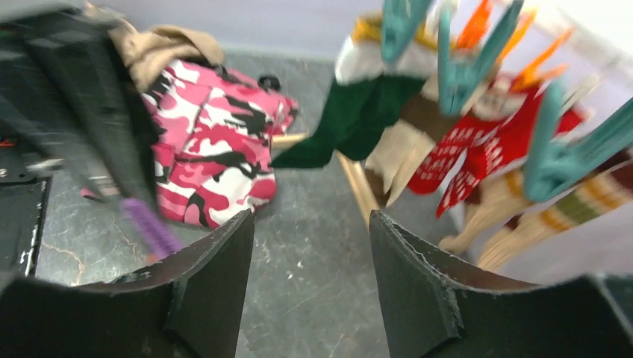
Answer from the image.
Is the spot at (424, 328) nearer the camera than the spot at (559, 226) is? Return a boolean. true
How far does the spot at (520, 81) lie from the point of view of this shot? Use a full sentence. The spot at (520, 81) lies at roughly 37cm from the camera.
How far is the spot at (454, 118) from the spot at (436, 194)? Use a full sentence. As the crow flies, the spot at (454, 118) to the spot at (436, 194) is 32cm.
